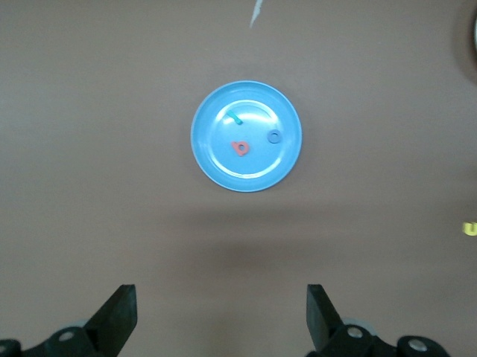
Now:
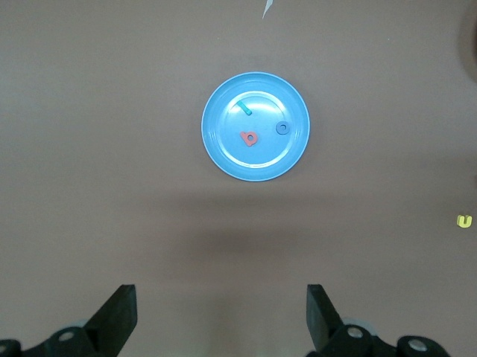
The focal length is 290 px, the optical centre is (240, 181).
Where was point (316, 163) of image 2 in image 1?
[310, 171]
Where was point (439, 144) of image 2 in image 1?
[439, 148]
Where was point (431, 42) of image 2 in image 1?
[424, 44]
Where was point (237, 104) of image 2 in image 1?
[227, 114]
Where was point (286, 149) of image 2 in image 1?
[279, 158]
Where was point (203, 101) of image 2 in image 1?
[193, 112]
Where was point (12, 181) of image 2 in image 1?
[6, 197]
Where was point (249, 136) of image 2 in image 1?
[240, 146]
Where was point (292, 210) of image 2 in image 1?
[287, 220]
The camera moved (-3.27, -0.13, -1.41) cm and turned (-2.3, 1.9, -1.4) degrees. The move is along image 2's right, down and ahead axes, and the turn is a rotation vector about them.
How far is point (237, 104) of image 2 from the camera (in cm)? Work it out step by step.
In image 1: (227, 114)
Lens distortion: small
Corrected for the turn = (227, 114) rotated by (2.3, -1.9, 1.4) degrees = (219, 101)
Shift in x = 219 − 237 = -18 px
Pixels from centre = 219 − 240 = -21 px
Depth = (focal length × move right − pixels from centre × move ahead) ÷ shift = (290 × (-3.27) − (-21) × (-1.41)) ÷ (-18) = (-948.3 − 29.61) ÷ (-18) = -977.91 ÷ (-18) = 54.3 cm
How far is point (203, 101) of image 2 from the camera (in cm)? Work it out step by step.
In image 1: (193, 112)
Lens distortion: small
Corrected for the turn = (193, 112) rotated by (2.3, -1.9, 1.4) degrees = (184, 98)
Shift in x = 184 − 203 = -19 px
Pixels from centre = 184 − 240 = -56 px
Depth = (focal length × move right − pixels from centre × move ahead) ÷ shift = (290 × (-3.27) − (-56) × (-1.41)) ÷ (-19) = (-948.3 − 78.96) ÷ (-19) = -1027.26 ÷ (-19) = 54.1 cm
